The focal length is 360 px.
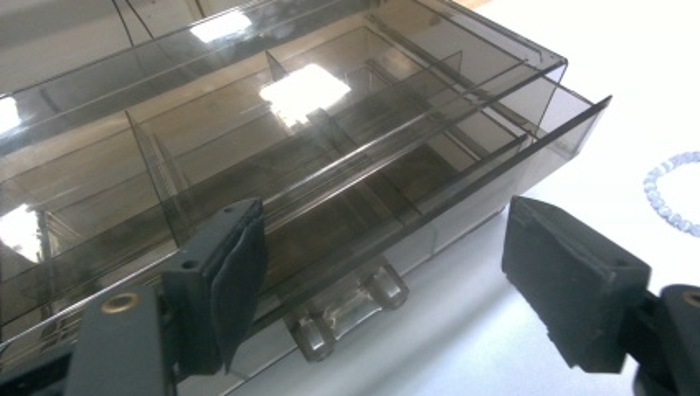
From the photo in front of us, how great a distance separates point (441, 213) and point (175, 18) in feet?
4.33

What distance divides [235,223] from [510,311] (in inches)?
6.16

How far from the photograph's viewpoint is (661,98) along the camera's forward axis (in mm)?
260

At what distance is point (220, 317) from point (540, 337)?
164 millimetres

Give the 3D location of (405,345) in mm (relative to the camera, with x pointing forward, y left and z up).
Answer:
(178, -27, -74)

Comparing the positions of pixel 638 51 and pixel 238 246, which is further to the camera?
pixel 638 51

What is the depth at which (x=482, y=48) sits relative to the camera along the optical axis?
0.513ft

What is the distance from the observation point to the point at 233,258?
7.7 cm

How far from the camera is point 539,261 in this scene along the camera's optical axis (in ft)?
0.27

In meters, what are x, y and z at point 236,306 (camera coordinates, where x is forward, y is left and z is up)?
(0.078, 0.025, -0.024)

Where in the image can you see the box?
[248, 149]

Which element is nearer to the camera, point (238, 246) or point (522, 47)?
point (238, 246)

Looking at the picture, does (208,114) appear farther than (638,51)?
No

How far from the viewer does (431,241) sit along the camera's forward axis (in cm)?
12.3

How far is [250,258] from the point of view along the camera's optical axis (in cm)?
8.5

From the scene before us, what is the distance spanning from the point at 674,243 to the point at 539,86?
14.1 cm

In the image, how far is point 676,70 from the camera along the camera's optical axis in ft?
0.91

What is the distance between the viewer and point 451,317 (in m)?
0.18
